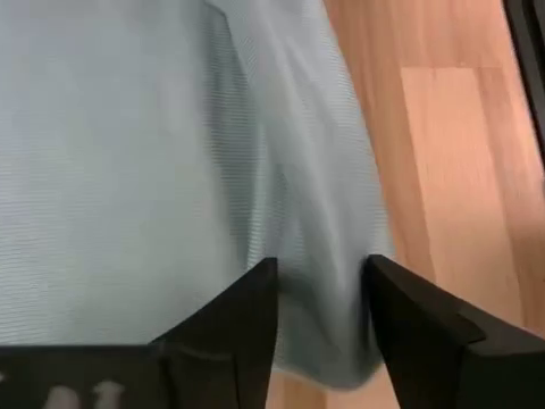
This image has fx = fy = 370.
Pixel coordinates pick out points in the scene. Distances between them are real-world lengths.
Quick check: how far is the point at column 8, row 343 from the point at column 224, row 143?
8.9cm
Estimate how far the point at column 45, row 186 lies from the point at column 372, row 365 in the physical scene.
11.8cm
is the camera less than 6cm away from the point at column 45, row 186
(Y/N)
N
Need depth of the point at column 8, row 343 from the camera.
11.0cm
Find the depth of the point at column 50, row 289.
11.5cm
